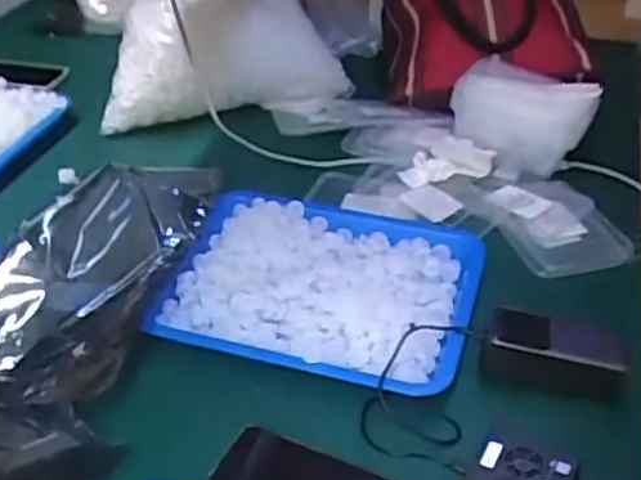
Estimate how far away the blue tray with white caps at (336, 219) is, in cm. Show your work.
Edges: (164, 283), (464, 350)
Physical span ≈ 32.4 cm
Span in pixels = √((464 − 164)² + (350 − 283)²) = 307 px
Focal length ≈ 750 px
Depth = focal length × physical span ÷ span in pixels = 750 × 32.4 ÷ 307 = 79.2 cm
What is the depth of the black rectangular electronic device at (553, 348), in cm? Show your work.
Edges: (481, 343), (627, 368)
Physical span ≈ 14.0 cm
Span in pixels = √((627 − 481)² + (368 − 343)²) = 148 px
Depth = focal length × physical span ÷ span in pixels = 750 × 14.0 ÷ 148 = 70.9 cm
